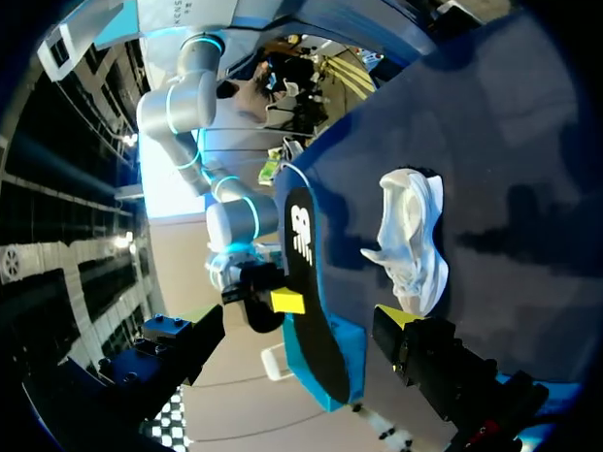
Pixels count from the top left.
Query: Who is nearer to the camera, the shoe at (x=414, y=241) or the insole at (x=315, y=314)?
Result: The insole
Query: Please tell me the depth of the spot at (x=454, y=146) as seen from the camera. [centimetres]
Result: 27.5 centimetres
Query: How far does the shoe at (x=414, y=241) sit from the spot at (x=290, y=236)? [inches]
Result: 7.5 inches
